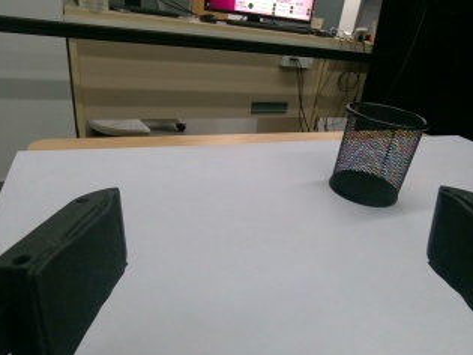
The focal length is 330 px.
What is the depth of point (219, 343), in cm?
19.5
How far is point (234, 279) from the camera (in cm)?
24.4
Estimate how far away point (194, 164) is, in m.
0.414
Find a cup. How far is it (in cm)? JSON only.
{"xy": [385, 128], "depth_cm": 32.9}
